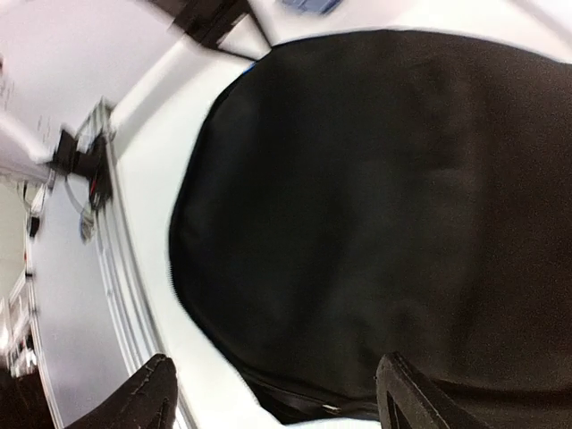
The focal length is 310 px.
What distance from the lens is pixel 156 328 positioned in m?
0.430

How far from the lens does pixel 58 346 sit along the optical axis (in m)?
0.566

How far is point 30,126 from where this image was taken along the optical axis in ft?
1.882

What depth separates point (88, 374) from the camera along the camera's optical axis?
19.07 inches

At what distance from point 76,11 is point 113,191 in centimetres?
39.1

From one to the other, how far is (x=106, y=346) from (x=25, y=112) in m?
0.572

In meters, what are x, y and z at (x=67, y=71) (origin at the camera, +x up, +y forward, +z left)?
(0.322, 0.524, 0.474)

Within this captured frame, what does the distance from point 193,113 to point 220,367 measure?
406mm

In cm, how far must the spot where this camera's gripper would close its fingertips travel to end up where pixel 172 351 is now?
38.1

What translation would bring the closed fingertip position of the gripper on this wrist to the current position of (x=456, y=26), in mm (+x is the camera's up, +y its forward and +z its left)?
(306, 220, -236)

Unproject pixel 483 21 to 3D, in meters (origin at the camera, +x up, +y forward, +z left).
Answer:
(0.264, 0.296, -0.276)

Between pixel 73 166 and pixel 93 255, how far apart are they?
18.7cm

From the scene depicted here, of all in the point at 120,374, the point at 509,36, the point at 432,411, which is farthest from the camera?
the point at 120,374

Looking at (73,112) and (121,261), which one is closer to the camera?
(121,261)

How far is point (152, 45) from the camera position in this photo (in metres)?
0.587

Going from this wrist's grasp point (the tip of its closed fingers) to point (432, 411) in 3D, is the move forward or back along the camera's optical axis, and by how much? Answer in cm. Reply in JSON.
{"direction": "back", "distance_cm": 3.4}

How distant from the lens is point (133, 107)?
2.011 ft

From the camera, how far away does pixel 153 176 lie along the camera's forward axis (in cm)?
51.2

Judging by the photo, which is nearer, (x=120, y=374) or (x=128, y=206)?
(x=120, y=374)

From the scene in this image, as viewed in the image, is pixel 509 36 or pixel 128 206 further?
pixel 128 206

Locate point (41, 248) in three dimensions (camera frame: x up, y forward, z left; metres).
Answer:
(-0.095, 0.709, 0.692)

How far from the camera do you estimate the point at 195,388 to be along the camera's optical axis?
1.227 ft

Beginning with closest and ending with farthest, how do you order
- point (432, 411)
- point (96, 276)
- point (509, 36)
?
point (432, 411) → point (509, 36) → point (96, 276)

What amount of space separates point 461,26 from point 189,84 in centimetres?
47.0

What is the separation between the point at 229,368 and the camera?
0.357 metres

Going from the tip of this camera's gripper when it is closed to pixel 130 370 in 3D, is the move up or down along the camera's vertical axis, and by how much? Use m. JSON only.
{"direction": "down", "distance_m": 0.204}

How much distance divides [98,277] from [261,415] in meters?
0.398
